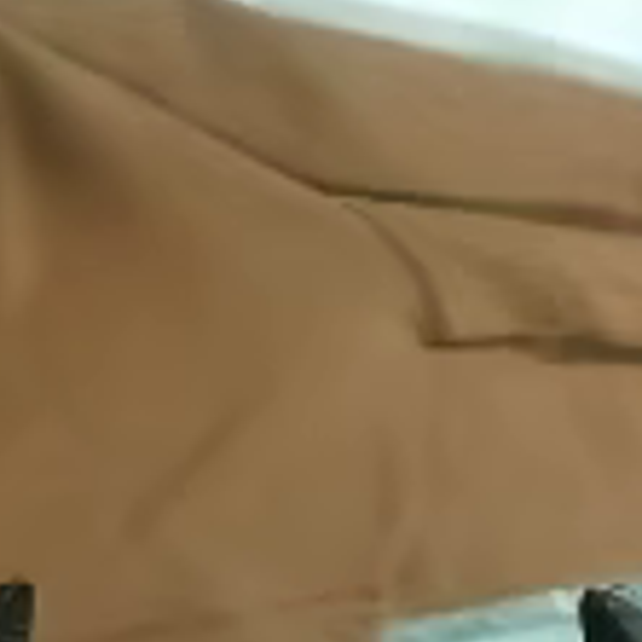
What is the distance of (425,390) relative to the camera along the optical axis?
0.396 m

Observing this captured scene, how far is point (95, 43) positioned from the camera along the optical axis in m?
0.327

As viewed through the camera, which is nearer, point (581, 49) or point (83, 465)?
point (83, 465)

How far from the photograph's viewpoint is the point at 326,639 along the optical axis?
37.5 cm

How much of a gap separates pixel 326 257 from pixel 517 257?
0.249 feet

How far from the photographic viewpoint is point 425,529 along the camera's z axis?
0.397 m

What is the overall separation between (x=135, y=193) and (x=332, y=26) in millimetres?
80

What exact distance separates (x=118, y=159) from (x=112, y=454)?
2.72 inches

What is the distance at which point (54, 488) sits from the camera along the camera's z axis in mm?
319

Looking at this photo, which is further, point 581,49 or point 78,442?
point 581,49

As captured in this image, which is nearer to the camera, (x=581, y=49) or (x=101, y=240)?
(x=101, y=240)

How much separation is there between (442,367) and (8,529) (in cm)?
14.2

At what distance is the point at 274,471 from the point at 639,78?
0.195 meters

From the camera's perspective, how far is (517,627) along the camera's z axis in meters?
0.427

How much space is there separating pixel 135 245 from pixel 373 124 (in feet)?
0.278

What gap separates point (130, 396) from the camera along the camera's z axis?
0.331 metres

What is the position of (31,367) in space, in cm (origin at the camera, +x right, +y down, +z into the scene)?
(-6.5, 1.0, 31.5)

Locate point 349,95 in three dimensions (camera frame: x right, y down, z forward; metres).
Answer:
(0.008, -0.060, 0.375)

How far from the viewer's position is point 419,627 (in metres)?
0.399

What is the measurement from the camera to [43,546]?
31.7 centimetres

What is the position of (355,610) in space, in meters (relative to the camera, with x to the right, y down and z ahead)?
(0.010, 0.080, 0.382)
